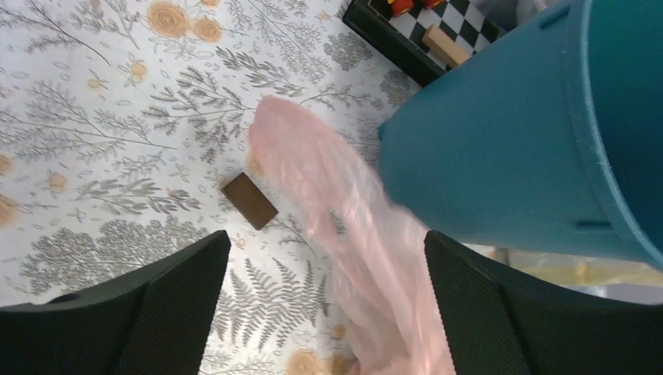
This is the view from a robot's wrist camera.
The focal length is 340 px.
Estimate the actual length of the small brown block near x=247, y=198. 0.057 meters.
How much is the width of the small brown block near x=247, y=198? 0.030 meters.
